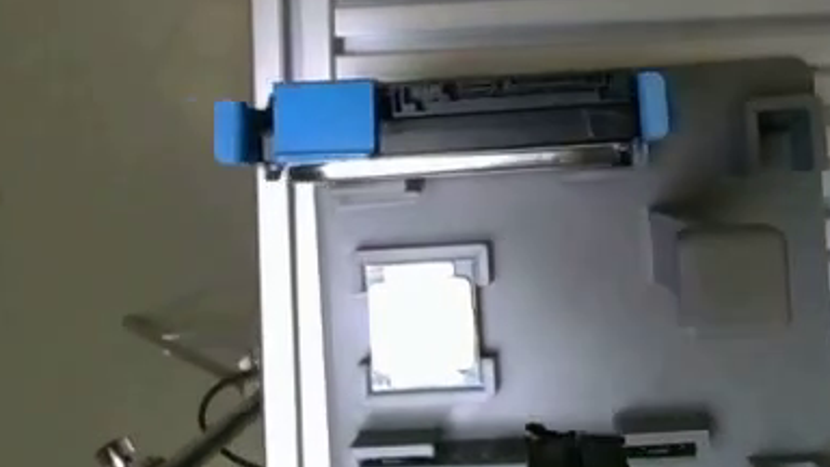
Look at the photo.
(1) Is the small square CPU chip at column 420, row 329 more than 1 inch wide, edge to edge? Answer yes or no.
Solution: yes
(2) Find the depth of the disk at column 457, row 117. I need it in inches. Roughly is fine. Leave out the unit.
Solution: 9
